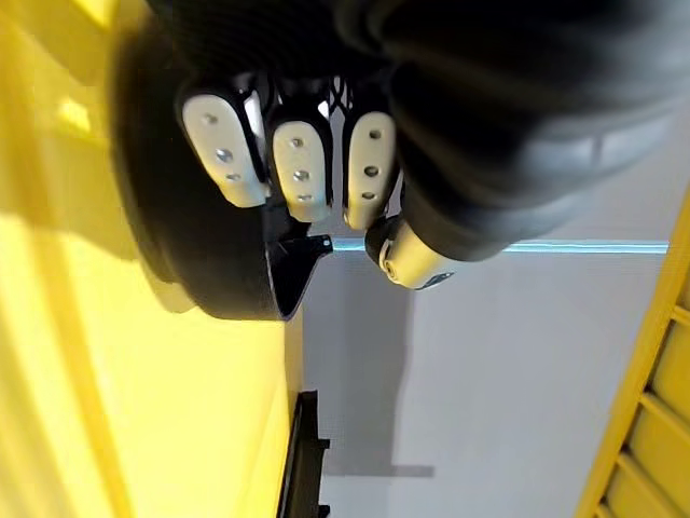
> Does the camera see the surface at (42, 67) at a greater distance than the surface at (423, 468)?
Nope.
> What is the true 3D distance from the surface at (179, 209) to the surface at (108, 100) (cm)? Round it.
4 cm.
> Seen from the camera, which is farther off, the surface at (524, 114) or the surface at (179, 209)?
The surface at (179, 209).
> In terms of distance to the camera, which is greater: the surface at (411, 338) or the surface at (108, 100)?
The surface at (411, 338).
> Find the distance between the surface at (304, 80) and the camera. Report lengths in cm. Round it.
8 cm.
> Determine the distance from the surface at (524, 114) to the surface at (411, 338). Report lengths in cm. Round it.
85 cm.
